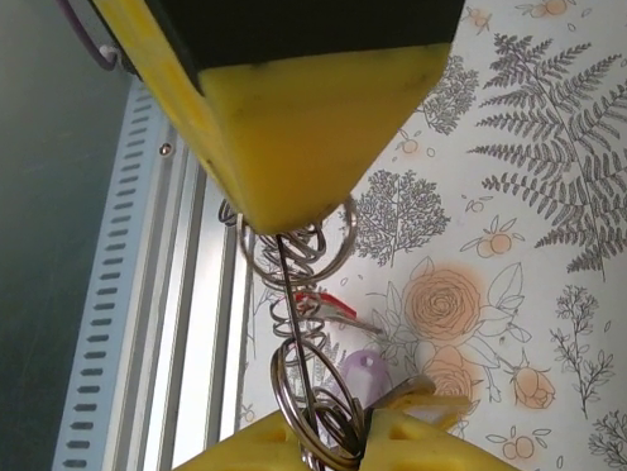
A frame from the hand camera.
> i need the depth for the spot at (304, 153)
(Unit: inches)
2.8 inches
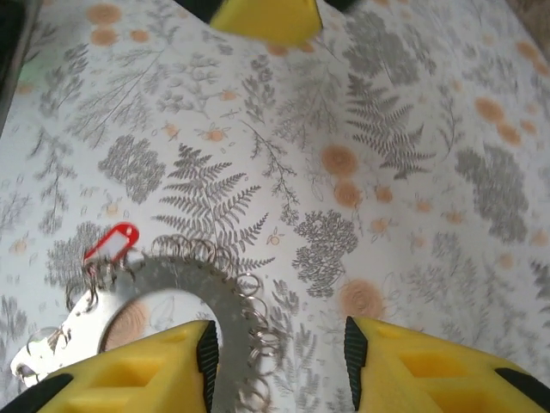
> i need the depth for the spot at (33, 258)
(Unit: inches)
10.2 inches
